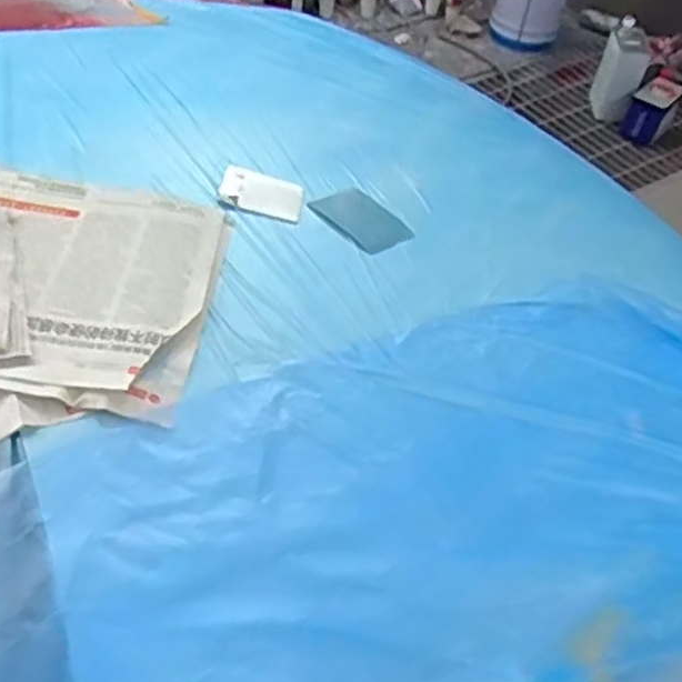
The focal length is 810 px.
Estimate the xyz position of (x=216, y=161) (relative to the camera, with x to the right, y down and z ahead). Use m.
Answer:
(-0.137, -0.197, 0.877)

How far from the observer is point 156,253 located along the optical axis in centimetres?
73.1

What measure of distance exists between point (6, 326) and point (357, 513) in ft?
1.01

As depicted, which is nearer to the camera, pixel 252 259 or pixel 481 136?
pixel 252 259

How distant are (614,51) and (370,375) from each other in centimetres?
221.7

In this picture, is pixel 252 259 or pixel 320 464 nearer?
pixel 320 464

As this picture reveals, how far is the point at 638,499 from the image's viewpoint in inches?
27.21

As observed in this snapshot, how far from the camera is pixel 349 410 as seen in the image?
2.194 ft

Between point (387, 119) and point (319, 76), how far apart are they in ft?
0.53

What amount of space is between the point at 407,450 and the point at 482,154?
0.58 meters

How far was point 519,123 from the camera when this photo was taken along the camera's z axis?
4.033ft

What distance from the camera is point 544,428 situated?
0.72m

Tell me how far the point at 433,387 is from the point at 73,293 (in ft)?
1.05

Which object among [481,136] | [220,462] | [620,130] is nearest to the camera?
[220,462]

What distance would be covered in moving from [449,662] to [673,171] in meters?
2.41

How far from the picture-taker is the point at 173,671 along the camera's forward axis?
476 mm

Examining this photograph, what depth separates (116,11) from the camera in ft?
3.93

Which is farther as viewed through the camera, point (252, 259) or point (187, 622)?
point (252, 259)

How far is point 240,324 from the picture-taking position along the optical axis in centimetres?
69.9

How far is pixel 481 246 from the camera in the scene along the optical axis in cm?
89.5

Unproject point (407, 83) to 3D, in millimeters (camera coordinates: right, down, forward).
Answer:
(103, -401, 1248)

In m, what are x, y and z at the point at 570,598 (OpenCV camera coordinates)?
(0.164, 0.184, 0.596)

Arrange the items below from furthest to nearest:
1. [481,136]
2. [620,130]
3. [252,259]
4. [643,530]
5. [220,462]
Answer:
[620,130] > [481,136] > [252,259] > [643,530] > [220,462]
